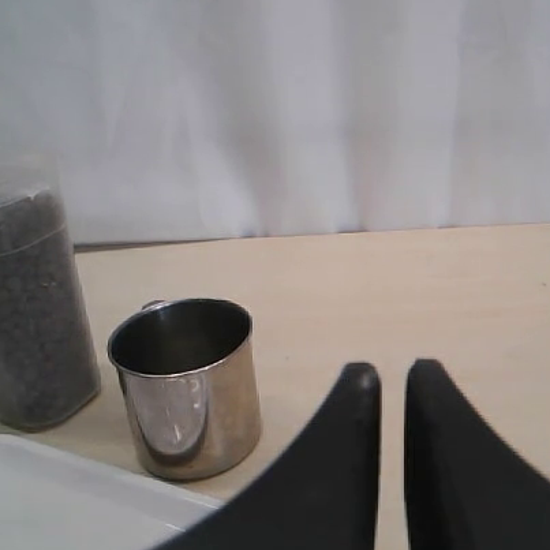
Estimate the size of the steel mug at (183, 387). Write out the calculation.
Physical size ≈ 10.9 cm
Edges: (176, 301), (192, 478)
Size in pixels = sqrt((192 - 176)^2 + (478 - 301)^2) = 178 px
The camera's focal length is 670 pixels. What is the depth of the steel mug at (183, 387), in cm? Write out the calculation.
Depth = focal length * physical size / size in pixels = 670 * 10.9 / 178 = 41.0 cm
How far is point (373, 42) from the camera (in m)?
0.638
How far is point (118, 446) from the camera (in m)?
0.434
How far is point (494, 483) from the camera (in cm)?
7.6
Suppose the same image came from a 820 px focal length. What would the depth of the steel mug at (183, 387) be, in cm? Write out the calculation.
Depth = focal length * physical size / size in pixels = 820 * 10.9 / 178 = 50.2 cm
